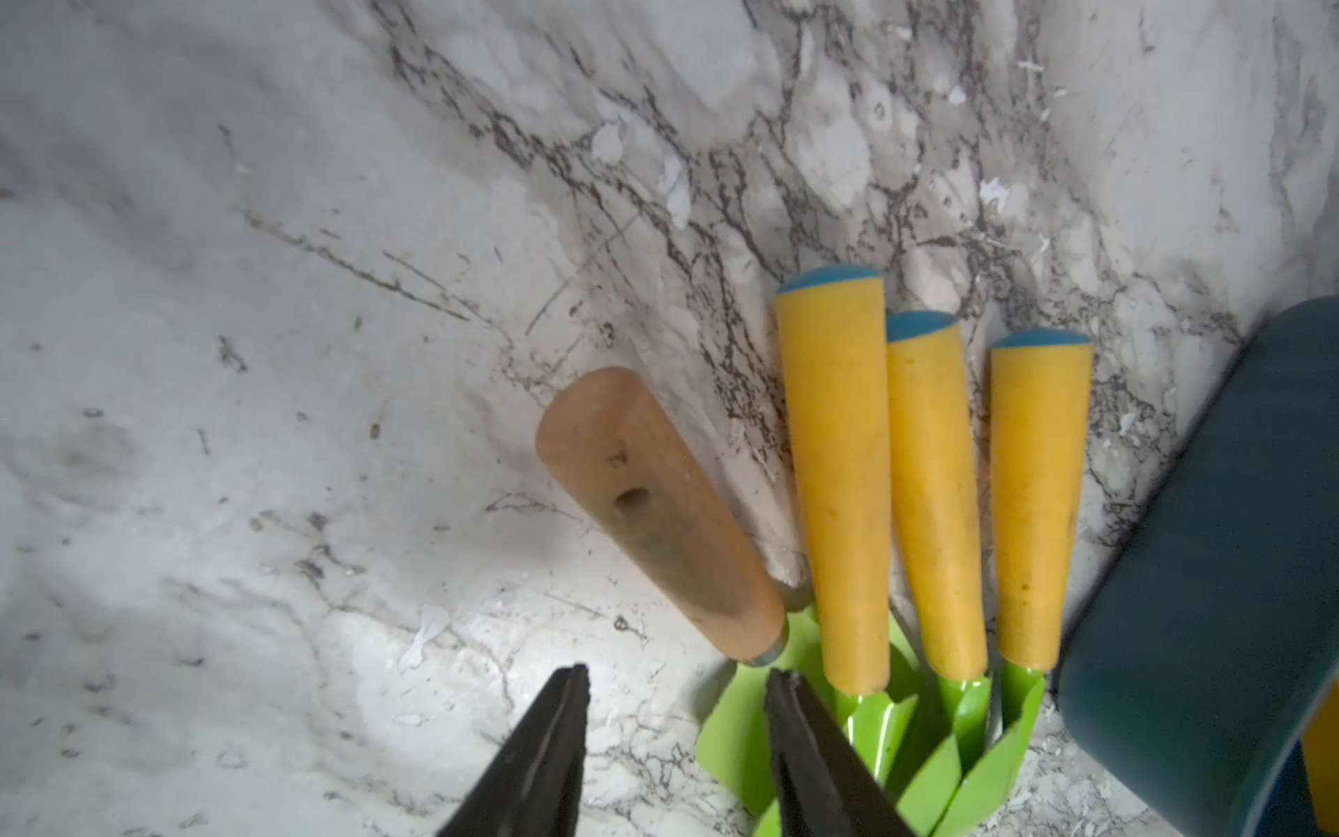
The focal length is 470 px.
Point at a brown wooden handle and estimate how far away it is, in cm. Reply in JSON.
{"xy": [625, 463], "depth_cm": 7.8}
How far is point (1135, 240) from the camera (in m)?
0.173
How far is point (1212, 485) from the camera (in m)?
0.193
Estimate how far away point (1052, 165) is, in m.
0.151
